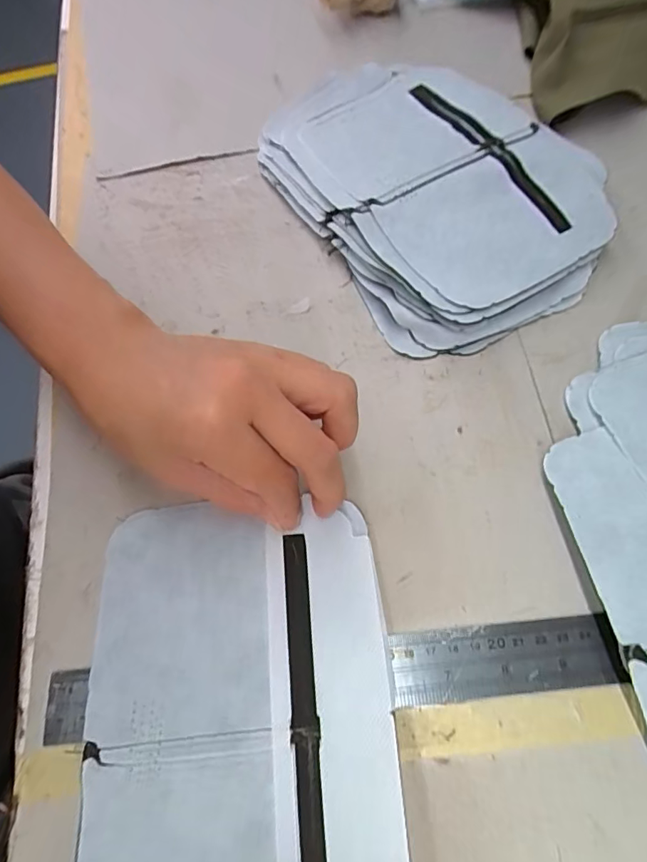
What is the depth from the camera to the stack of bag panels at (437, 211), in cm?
31.7
